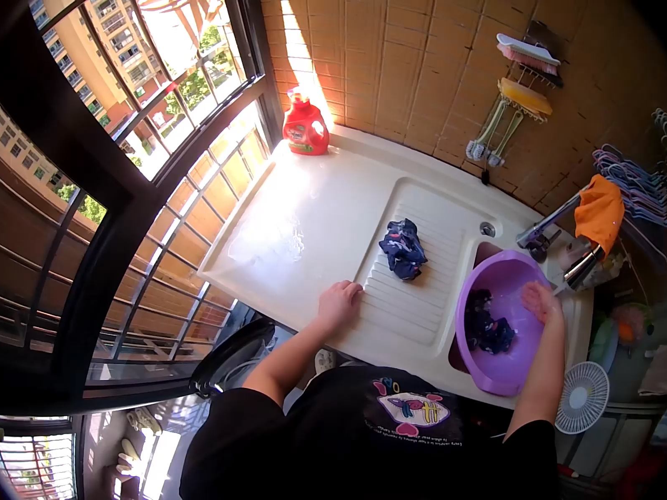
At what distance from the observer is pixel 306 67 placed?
1.992 feet

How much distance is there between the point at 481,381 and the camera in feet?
1.70

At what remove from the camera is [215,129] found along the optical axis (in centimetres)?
58.8

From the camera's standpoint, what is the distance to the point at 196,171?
1310mm

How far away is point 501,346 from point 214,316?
1.88m

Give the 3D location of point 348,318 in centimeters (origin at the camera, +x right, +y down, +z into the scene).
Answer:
(3.5, 15.6, 57.3)

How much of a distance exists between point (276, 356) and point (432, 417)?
27.7 centimetres

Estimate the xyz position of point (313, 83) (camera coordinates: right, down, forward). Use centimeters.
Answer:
(-6.1, -50.7, 66.2)

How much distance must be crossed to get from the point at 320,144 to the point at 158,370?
5.307ft

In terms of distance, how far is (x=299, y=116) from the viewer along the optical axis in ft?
2.16

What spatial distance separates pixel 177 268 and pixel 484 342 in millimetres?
1812

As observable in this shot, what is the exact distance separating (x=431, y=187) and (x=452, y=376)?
0.55 m

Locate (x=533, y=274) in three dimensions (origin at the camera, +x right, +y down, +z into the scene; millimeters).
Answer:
(624, 72, 619)

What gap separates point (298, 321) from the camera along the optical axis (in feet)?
1.98

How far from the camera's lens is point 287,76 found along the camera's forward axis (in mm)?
668

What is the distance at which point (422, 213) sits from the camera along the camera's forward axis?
2.390 ft

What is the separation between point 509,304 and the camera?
73.1 centimetres
